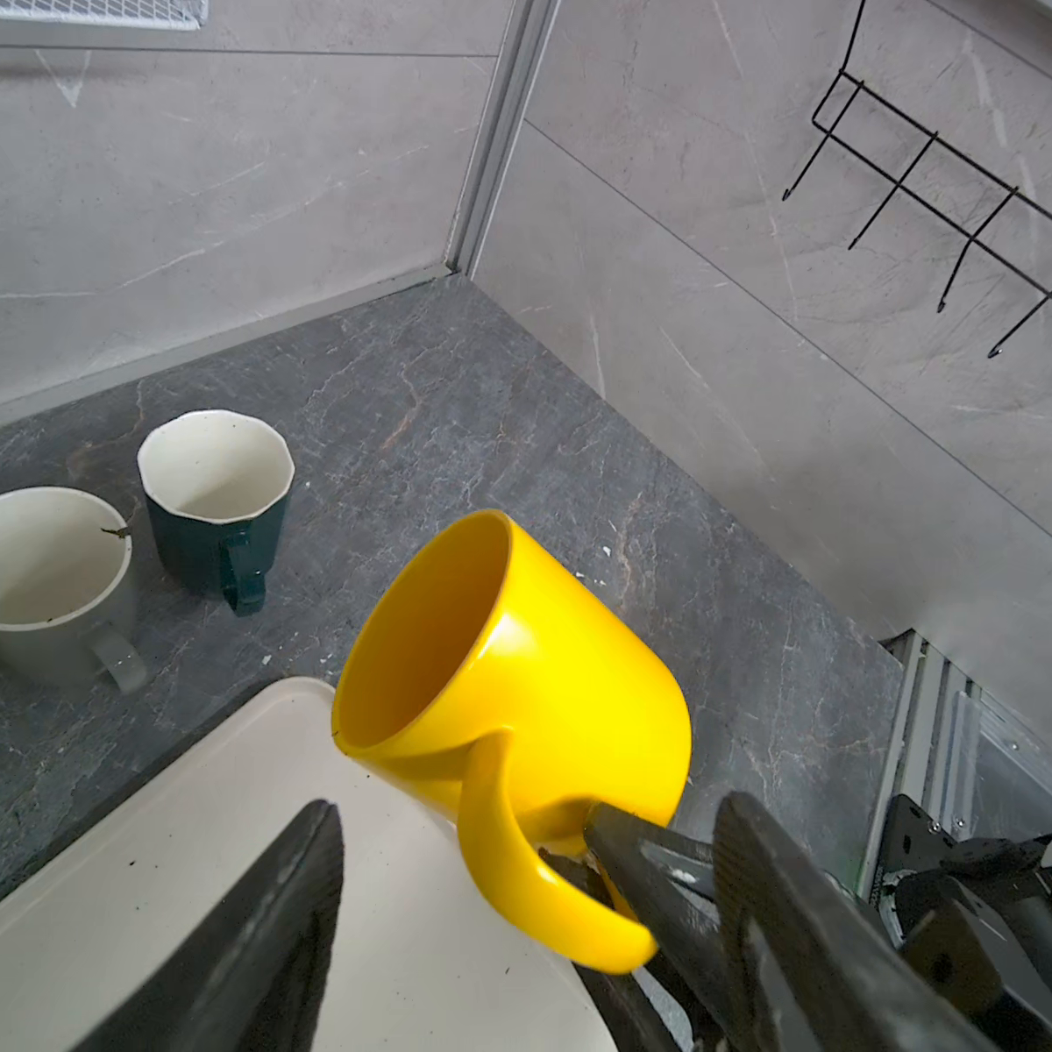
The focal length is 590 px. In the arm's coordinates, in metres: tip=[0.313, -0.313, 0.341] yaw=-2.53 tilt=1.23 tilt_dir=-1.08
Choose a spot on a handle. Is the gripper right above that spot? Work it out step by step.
Handle: at (550, 911)
Spot straight below the gripper: (332, 1012)
Error right in the picture: about 0.018 m
Error up in the picture: about -0.003 m
Picture right, in the arm's axes = (cos(yaw), sin(yaw)) = (cos(-2.53), sin(-2.53)) = (-0.819, -0.574)
Picture up, in the arm's axes = (-sin(yaw), cos(yaw)) = (0.574, -0.819)
Move = error right * picture right + error up * picture up = 0.018 * (-0.819, -0.574) + (-0.003) * (0.574, -0.819) = (-0.016, -0.008) m
Target = tip + move = (0.313, -0.313) + (-0.016, -0.008) = (0.297, -0.321) m
Length of the move = sqrt((-0.016)^2 + (-0.008)^2) = 0.018 m
Lined up (within 0.02 m)? 0.018 < 0.02, so yes
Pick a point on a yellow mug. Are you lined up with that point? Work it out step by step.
Yellow mug: at (509, 703)
Spot straight below the gripper: (332, 1012)
Error right in the picture: about 0.009 m
Error up in the picture: about 0.039 m
Picture right, in the arm's axes = (cos(yaw), sin(yaw)) = (cos(-2.53), sin(-2.53)) = (-0.819, -0.574)
Picture up, in the arm's axes = (-sin(yaw), cos(yaw)) = (0.574, -0.819)
Move = error right * picture right + error up * picture up = 0.009 * (-0.819, -0.574) + 0.039 * (0.574, -0.819) = (0.015, -0.037) m
Target = tip + move = (0.313, -0.313) + (0.015, -0.037) = (0.328, -0.350) m
Length of the move = sqrt(0.015^2 + (-0.037)^2) = 0.040 m
Lined up (within 0.02 m)? 0.040 >= 0.02, so no
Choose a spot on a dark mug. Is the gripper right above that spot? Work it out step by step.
Dark mug: at (217, 469)
Spot straight below the gripper: (332, 1012)
Error right in the picture: about -0.136 m
Error up in the picture: about 0.253 m
Picture right, in the arm's axes = (cos(yaw), sin(yaw)) = (cos(-2.53), sin(-2.53)) = (-0.819, -0.574)
Picture up, in the arm's axes = (-sin(yaw), cos(yaw)) = (0.574, -0.819)
Move = error right * picture right + error up * picture up = -0.136 * (-0.819, -0.574) + 0.253 * (0.574, -0.819) = (0.257, -0.129) m
Target = tip + move = (0.313, -0.313) + (0.257, -0.129) = (0.570, -0.442) m
Length of the move = sqrt(0.257^2 + (-0.129)^2) = 0.288 m
Lined up (within 0.02 m)? 0.288 >= 0.02, so no
